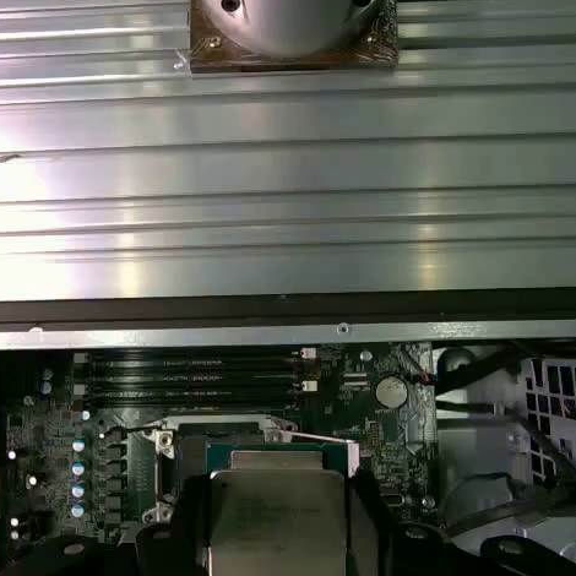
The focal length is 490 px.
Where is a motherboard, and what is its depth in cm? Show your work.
Position in the image: (90, 472)
Endpoints: (7, 457), (435, 420)
Apparent span = √((435 - 7)² + (457 - 420)²) = 430 px
Actual span ≈ 28.0 cm
Distance from the camera = focal length × actual span / apparent span = 490 × 28.0 / 430 = 31.9 cm
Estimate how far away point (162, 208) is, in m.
0.370
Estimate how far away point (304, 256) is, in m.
0.362
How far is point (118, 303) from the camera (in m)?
0.181
